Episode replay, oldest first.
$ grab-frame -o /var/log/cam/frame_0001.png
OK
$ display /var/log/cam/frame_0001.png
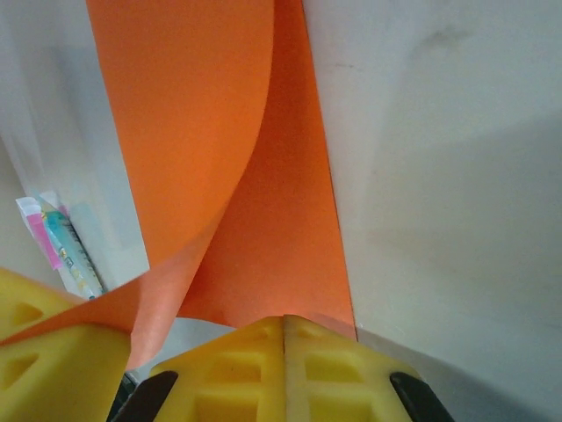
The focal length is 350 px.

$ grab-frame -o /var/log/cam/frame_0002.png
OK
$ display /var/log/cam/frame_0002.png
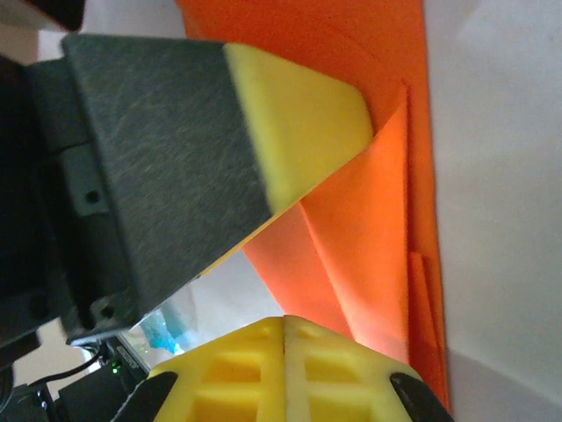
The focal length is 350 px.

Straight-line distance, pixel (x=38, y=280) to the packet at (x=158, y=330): 195 millimeters.
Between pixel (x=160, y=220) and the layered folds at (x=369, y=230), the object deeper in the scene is the layered folds at (x=369, y=230).
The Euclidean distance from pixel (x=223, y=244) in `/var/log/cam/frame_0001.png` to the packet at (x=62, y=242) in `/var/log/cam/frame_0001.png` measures 282 millimeters.
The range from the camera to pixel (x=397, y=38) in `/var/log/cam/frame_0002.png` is 81 millimeters.
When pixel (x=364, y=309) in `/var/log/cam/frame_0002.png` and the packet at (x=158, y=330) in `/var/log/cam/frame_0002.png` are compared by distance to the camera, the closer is pixel (x=364, y=309) in `/var/log/cam/frame_0002.png`.
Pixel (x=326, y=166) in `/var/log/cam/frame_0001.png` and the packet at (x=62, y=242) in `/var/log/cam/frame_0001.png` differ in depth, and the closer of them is pixel (x=326, y=166) in `/var/log/cam/frame_0001.png`.
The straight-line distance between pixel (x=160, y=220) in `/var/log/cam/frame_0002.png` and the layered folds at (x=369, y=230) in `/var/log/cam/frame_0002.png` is 60 millimeters.
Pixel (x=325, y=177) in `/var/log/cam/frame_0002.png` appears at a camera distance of 77 millimeters.
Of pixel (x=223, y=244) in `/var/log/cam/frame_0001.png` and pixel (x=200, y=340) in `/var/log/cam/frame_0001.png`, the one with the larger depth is pixel (x=200, y=340) in `/var/log/cam/frame_0001.png`.
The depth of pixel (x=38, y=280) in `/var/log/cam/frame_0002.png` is 76 millimeters.
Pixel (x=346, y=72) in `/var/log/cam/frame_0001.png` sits 65 millimeters from the camera.
